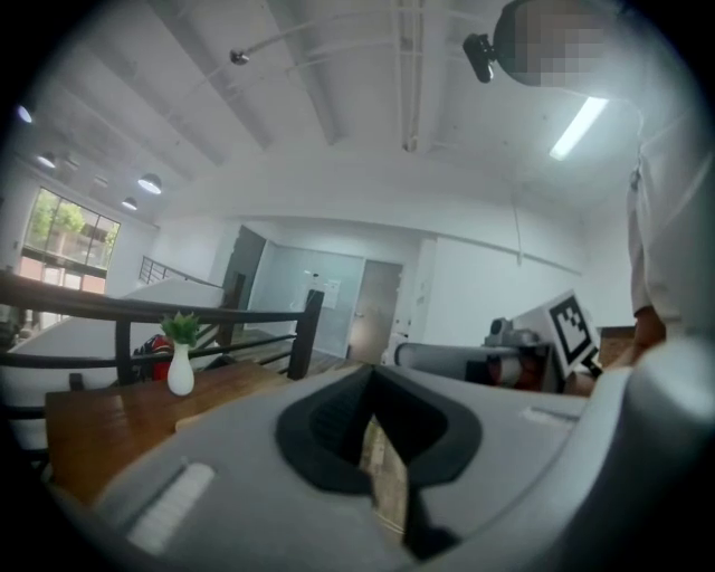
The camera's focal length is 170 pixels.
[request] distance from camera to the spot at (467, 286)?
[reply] Around 68 in
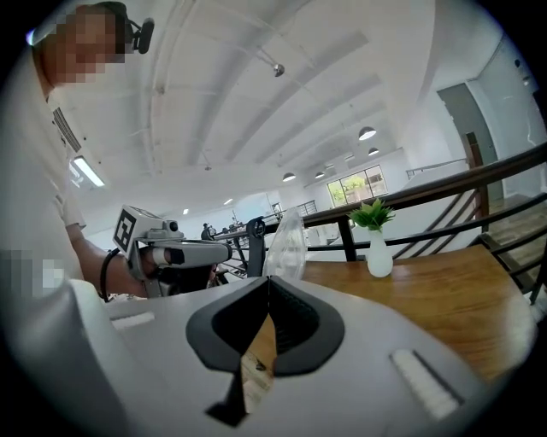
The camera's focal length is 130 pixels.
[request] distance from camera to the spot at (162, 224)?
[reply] Around 7 in
